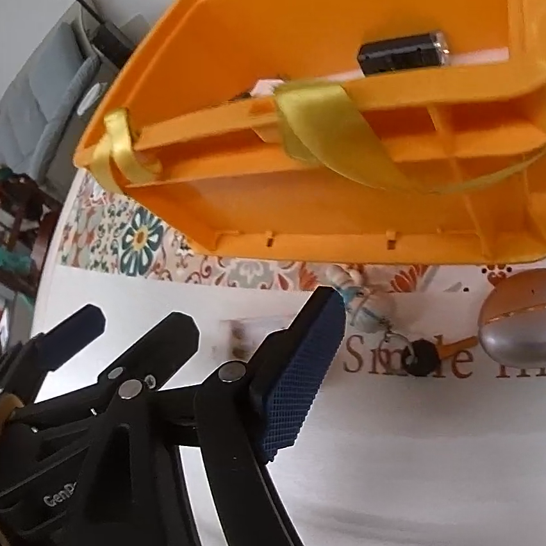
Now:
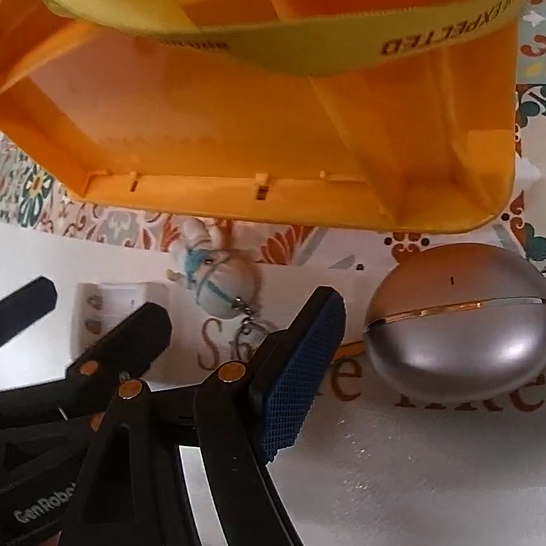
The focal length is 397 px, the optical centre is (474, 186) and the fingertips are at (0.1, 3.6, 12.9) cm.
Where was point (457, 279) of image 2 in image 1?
[535, 292]
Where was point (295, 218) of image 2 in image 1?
[420, 260]
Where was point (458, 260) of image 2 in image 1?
[535, 279]
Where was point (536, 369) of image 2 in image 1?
out of view
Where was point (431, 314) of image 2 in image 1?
[517, 314]
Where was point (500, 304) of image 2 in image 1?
out of view
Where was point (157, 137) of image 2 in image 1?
[295, 207]
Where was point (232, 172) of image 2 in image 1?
[362, 230]
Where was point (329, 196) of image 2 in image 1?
[443, 244]
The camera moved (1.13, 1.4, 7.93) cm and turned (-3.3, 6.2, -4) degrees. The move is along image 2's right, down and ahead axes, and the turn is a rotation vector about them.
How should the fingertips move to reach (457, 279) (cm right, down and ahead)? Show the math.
In image 1: (535, 292)
Lens distortion: too large to triangulate
Estimated depth ≈ 11.8 cm
Right of the camera = (x - centre x) × depth / focal length = (457 - 474) × 11.8 / 397 = -0.5 cm
Down from the camera = (y - centre y) × depth / focal length = (279 - 186) × 11.8 / 397 = 2.8 cm
Offset = (right, down, depth) - fingertips = (-0.5, 2.8, 11.8) - (0.1, 3.6, 12.9) = (-0.6, -0.8, -1.1) cm
Between the fingers? maybe
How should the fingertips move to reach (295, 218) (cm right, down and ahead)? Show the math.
In image 1: (420, 260)
Lens distortion: too large to triangulate
Estimated depth ≈ 14.3 cm
Right of the camera ≈ -7.0 cm
Down from the camera ≈ 1.2 cm
Offset = (right, down, depth) - fingertips = (-7.0, 1.2, 14.3) - (0.1, 3.6, 12.9) = (-7.1, -2.4, 1.4) cm
Between the fingers? no
